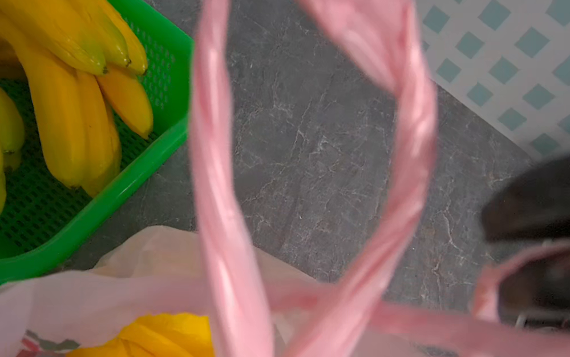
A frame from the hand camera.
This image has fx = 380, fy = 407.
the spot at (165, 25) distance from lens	37.3 centimeters
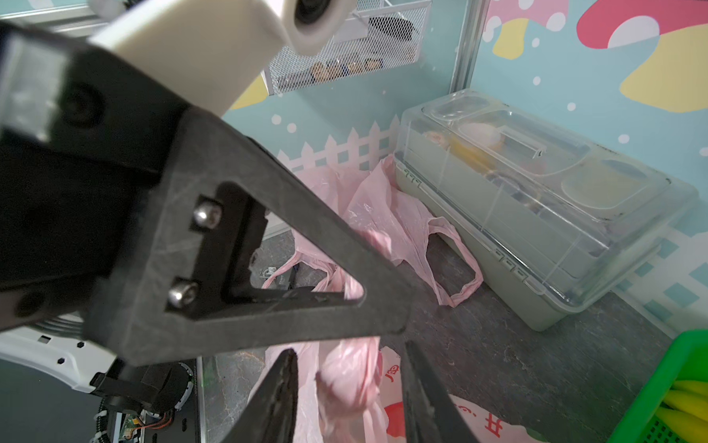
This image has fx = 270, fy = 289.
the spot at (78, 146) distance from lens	5.1 centimeters
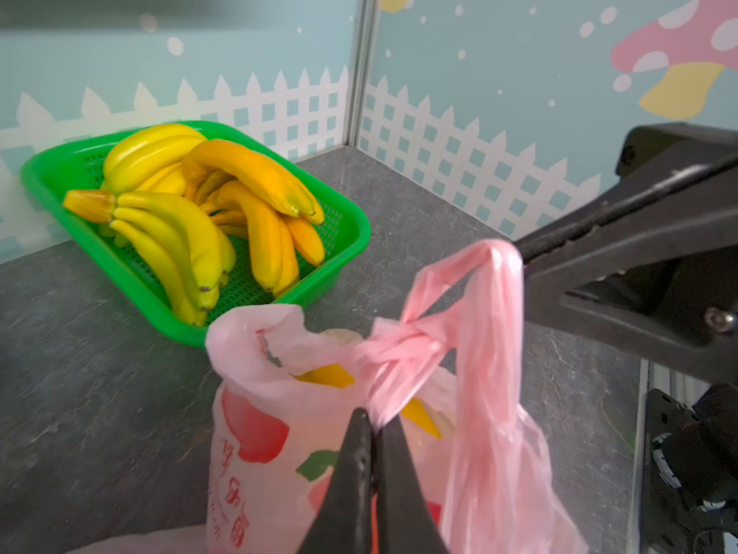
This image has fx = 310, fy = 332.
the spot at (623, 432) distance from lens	37.9 centimeters
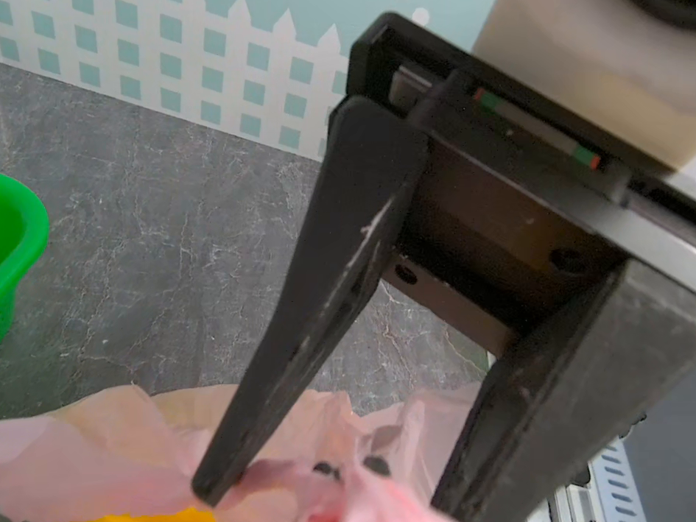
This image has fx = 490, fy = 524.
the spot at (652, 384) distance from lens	8.9 centimeters
